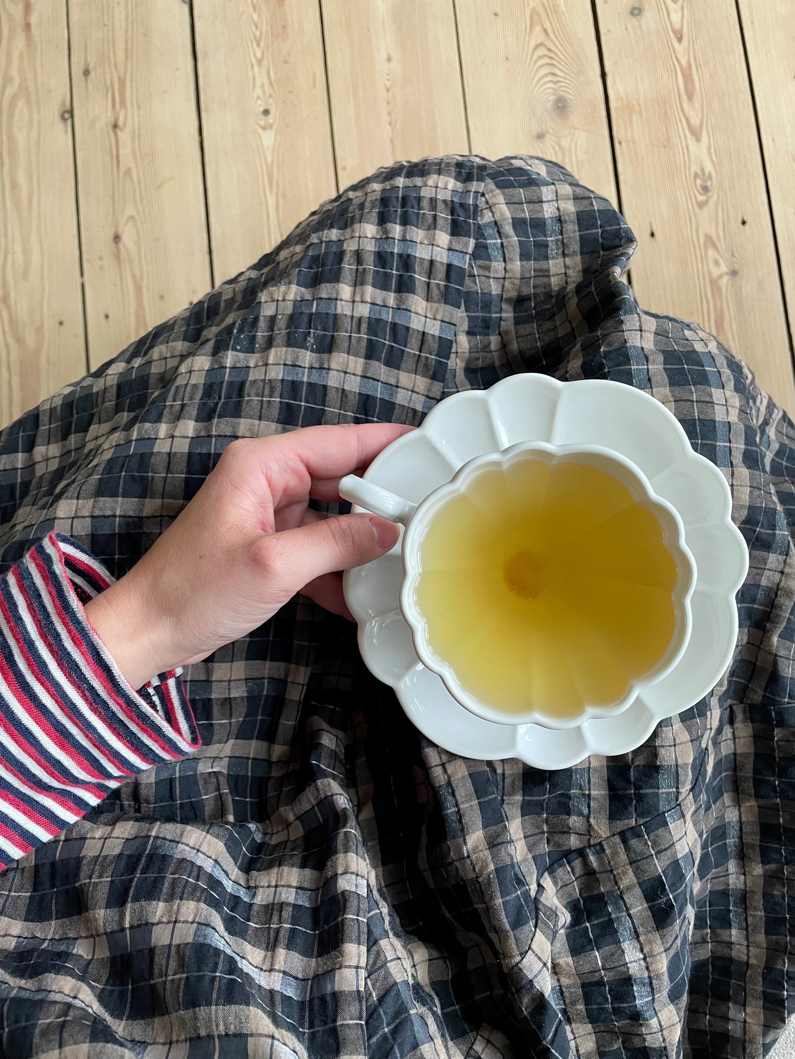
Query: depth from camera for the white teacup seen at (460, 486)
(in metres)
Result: 0.361 m
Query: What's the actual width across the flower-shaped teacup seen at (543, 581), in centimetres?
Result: 10.1 cm
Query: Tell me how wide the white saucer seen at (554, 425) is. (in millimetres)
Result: 149 mm
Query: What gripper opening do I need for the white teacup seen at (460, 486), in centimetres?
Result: 9.6 cm
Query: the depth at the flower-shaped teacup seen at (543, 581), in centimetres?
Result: 38.3 cm
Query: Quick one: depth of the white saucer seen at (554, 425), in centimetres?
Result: 39.3 cm
